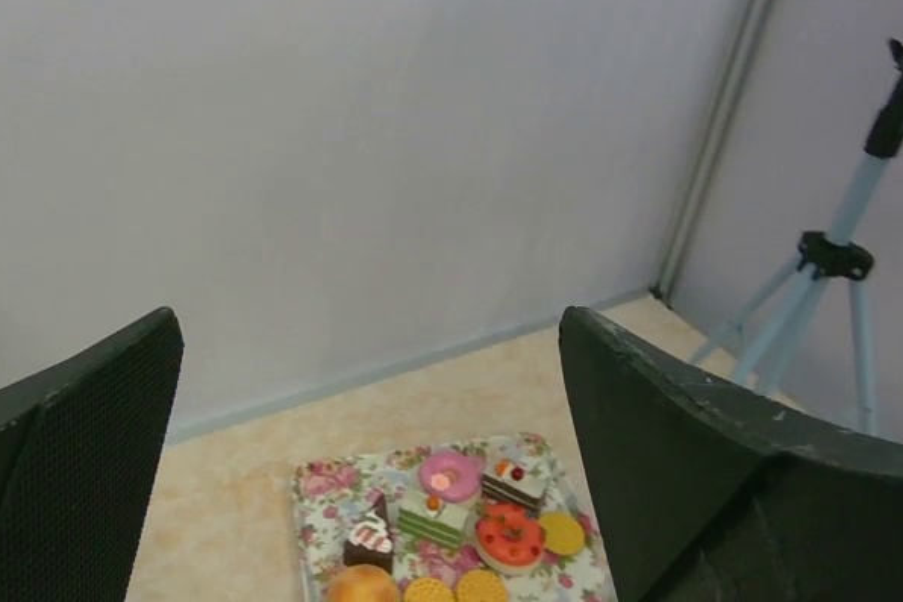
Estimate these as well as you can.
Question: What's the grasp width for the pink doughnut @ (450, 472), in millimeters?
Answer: 64 mm

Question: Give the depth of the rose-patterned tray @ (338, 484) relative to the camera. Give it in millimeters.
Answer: 702 mm

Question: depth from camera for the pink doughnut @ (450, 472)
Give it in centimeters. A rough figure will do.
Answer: 69 cm

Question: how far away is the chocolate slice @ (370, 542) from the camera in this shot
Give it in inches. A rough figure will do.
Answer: 24 in

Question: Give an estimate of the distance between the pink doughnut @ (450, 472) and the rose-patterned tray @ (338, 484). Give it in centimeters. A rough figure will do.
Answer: 12 cm

